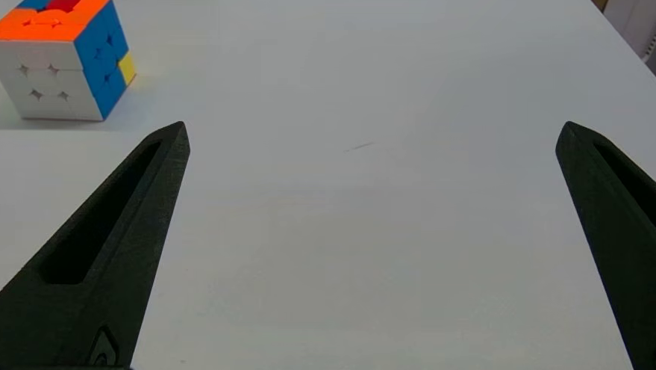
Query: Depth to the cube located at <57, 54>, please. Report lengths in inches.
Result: 11.6 inches
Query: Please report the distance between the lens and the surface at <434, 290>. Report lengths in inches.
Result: 10.3 inches
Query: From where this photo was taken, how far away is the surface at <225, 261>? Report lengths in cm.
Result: 27.3 centimetres
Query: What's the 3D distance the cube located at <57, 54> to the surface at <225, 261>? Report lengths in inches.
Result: 6.6 inches
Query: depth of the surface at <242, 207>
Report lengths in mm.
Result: 296 millimetres
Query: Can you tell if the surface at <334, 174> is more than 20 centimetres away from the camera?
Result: yes
